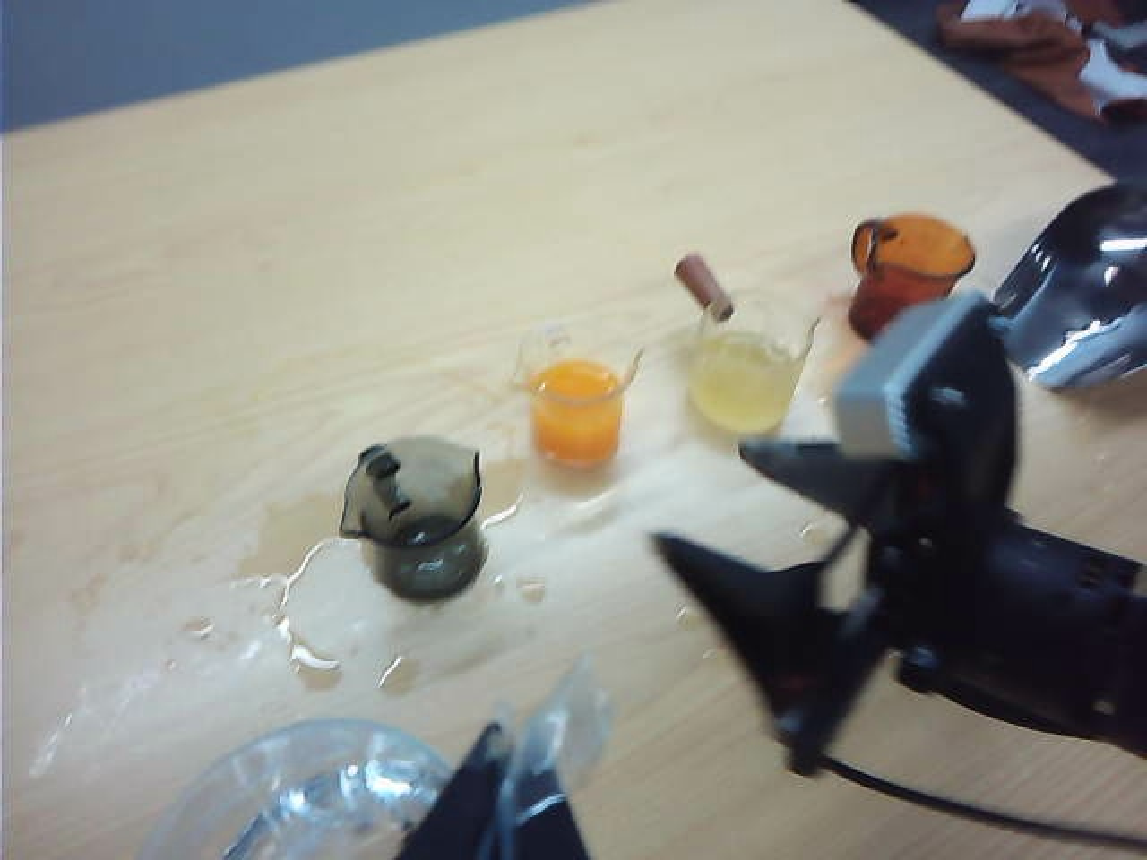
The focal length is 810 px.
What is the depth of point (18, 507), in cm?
41.3
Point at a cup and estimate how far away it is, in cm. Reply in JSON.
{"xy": [746, 366], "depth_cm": 46.9}
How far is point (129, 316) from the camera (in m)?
0.50
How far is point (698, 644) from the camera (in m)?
0.38
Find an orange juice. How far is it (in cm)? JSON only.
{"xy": [579, 393], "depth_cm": 43.1}
